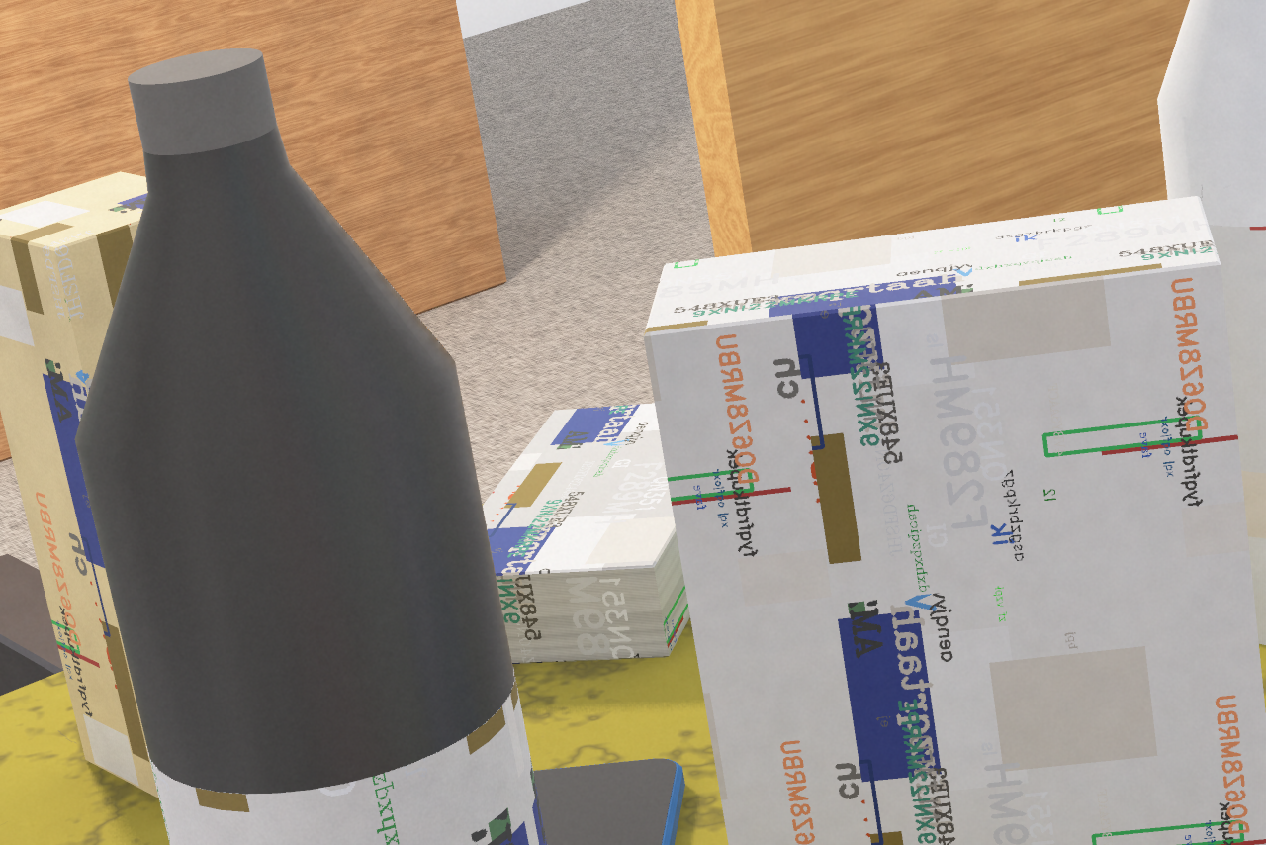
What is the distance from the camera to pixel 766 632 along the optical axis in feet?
2.588

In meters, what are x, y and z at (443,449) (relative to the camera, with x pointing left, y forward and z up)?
(0.042, 0.664, -0.006)

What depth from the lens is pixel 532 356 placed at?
13.433 feet

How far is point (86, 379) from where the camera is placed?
976 mm

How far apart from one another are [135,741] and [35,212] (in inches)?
7.38

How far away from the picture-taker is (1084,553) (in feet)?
2.535

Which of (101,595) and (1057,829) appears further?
(101,595)

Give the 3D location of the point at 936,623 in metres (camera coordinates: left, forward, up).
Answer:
(-0.080, 0.783, -0.053)

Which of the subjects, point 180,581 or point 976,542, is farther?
point 976,542

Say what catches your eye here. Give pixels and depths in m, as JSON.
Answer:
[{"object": "bottle", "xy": [292, 510], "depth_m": 0.642}]

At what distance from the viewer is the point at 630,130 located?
5.254 m

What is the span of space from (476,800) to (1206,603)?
0.693ft

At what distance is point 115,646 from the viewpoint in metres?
1.028

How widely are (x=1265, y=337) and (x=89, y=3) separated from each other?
3197 mm

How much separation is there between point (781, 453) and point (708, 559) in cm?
3.6

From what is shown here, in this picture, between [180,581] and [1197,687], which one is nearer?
[180,581]

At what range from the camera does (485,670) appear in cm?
68.1

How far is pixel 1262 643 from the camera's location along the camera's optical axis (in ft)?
3.336
